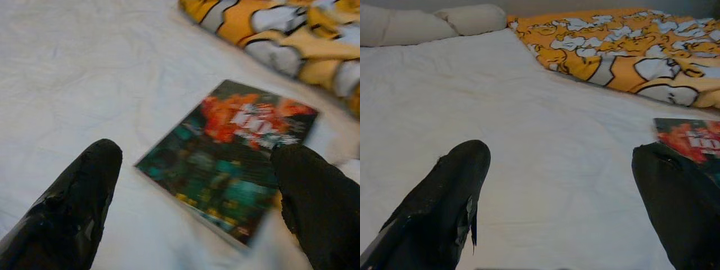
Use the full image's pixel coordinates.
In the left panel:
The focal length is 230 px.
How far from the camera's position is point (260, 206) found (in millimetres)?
224

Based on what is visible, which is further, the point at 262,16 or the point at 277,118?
the point at 262,16

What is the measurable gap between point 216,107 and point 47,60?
0.355m

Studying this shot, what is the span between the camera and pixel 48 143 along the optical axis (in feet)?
1.013

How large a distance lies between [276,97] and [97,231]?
0.311 metres

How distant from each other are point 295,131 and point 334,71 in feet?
0.360

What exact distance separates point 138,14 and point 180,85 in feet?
1.072

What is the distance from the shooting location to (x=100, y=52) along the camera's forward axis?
1.518 feet

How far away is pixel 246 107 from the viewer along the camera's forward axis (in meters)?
0.316

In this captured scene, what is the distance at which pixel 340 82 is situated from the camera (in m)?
0.301

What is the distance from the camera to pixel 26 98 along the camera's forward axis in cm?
37.4

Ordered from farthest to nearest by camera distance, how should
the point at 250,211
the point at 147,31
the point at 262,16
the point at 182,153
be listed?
the point at 147,31, the point at 262,16, the point at 182,153, the point at 250,211

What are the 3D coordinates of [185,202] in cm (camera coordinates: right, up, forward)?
(0.7, -7.1, 23.5)

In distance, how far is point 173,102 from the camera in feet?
1.158

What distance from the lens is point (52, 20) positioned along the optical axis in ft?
1.902

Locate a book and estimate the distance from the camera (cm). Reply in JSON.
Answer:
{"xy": [230, 157], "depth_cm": 26.6}

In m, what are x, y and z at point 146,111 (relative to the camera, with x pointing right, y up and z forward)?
(-0.047, 0.032, 0.341)

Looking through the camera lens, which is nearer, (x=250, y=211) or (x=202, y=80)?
(x=250, y=211)
